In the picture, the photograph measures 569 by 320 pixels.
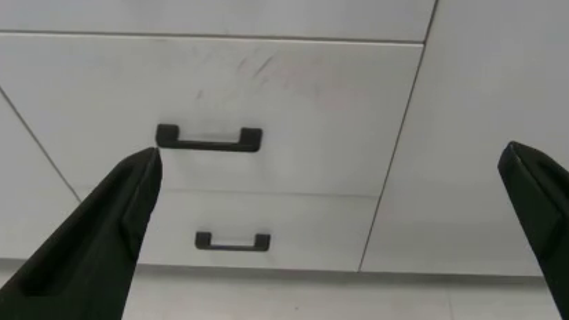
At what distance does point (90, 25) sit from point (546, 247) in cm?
35.9

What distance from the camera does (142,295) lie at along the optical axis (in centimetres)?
75.4

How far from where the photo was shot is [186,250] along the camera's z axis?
2.104 ft

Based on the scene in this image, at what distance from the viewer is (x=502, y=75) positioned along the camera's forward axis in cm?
36.8

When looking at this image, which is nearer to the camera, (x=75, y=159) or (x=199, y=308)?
(x=75, y=159)

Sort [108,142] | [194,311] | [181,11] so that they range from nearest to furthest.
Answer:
1. [181,11]
2. [108,142]
3. [194,311]

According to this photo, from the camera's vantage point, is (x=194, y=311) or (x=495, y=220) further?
(x=194, y=311)

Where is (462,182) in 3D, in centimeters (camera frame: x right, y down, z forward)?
(19.4, 2.5, 48.4)

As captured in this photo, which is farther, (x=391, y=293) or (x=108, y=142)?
(x=391, y=293)

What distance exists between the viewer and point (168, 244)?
63.5cm

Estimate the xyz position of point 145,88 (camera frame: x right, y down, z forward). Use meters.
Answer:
(-0.124, -0.063, 0.410)

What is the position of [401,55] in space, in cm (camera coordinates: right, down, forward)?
(9.3, -8.2, 35.9)

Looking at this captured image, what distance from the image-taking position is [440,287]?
0.76 metres

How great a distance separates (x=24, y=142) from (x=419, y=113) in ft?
1.33

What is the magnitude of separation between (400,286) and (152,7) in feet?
2.00

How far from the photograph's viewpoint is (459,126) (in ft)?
1.36

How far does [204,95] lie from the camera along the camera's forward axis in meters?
0.41

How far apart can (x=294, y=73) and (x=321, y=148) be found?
0.10 metres

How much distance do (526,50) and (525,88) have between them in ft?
0.14

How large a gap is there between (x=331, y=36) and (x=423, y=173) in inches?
7.76

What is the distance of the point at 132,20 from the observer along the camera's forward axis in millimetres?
356

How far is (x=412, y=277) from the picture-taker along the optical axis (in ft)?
2.52

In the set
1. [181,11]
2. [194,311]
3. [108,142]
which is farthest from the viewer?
[194,311]
